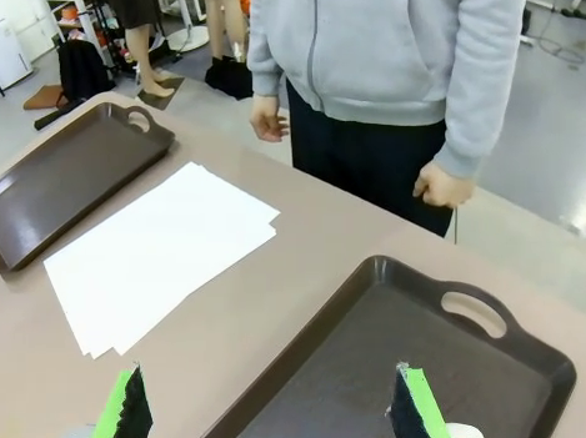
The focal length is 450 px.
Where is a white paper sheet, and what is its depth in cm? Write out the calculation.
Pixel: (123, 276)
Opposite edges: (68, 318), (250, 194)
Size in the image = sqrt((250 - 68)^2 + (318 - 194)^2) = 220 px
True size: about 32.6 cm
Depth = focal length * true size / size in the image = 450 * 32.6 / 220 = 66.7 cm
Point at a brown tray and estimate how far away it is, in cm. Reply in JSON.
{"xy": [100, 151], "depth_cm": 83.5}
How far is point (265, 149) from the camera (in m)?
2.188
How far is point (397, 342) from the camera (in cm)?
48.6
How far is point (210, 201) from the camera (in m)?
0.692
